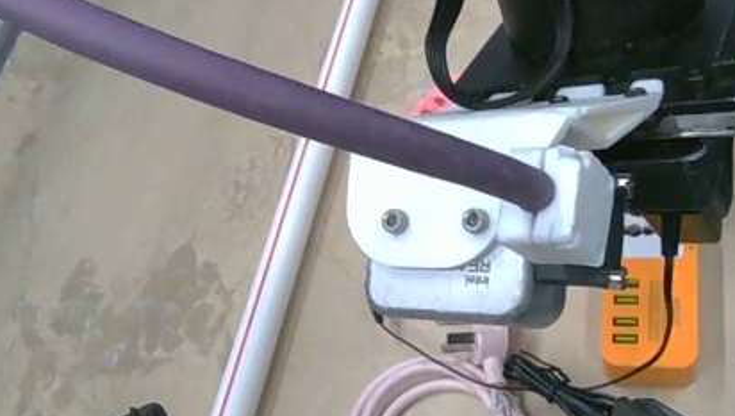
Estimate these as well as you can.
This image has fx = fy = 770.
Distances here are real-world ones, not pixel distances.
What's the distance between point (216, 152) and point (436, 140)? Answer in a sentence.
The direct distance between point (216, 152) and point (436, 140) works out to 48.6 centimetres.
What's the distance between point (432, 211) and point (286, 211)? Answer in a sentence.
The direct distance between point (432, 211) and point (286, 211) works out to 35.0 centimetres.
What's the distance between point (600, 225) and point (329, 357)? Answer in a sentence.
The direct distance between point (600, 225) and point (329, 357) works out to 35.1 centimetres.
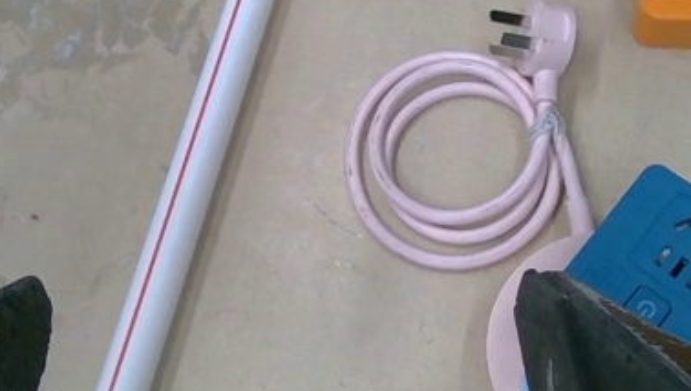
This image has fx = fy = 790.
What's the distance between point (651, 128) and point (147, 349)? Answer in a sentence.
The direct distance between point (651, 128) and point (147, 349) works out to 26.3 centimetres.
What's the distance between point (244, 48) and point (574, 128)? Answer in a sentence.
The direct distance between point (244, 48) and point (574, 128) works out to 17.3 centimetres.
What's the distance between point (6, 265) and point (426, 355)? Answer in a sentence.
The direct distance between point (6, 265) and point (426, 355) works out to 23.8 centimetres.
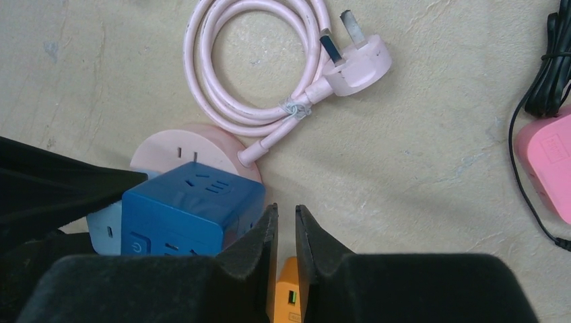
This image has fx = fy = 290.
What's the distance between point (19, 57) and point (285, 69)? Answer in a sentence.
The direct distance between point (19, 57) and point (285, 69) works out to 25.0 centimetres.
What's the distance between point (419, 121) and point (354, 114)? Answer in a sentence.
The direct distance between point (419, 121) and point (354, 114) works out to 4.0 centimetres.
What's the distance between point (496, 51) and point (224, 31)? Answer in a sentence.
The direct distance between point (496, 51) and point (224, 31) works out to 16.8 centimetres.
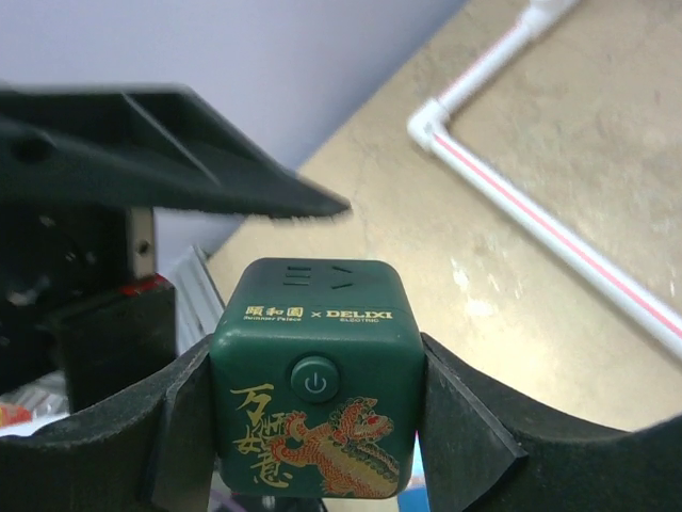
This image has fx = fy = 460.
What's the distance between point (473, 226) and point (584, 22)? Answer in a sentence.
The direct distance between point (473, 226) and point (584, 22) works out to 26.3 centimetres.
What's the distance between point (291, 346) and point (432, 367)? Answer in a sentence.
The direct distance between point (291, 346) and point (432, 367) works out to 3.4 centimetres.
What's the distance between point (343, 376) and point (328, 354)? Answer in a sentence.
The direct distance between point (343, 376) and point (328, 354) works out to 0.7 centimetres.
